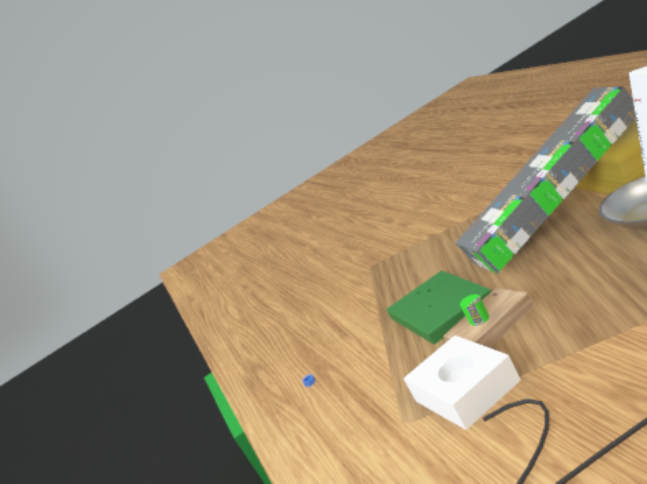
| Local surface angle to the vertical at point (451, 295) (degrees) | 90 |
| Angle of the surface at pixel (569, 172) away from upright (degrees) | 0 |
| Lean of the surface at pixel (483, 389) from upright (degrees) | 1 |
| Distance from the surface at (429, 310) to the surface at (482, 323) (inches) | 3.4 |
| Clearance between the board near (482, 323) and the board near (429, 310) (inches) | 0.3 |
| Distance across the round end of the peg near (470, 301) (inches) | 0.8 |
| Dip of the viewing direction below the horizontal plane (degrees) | 18 |
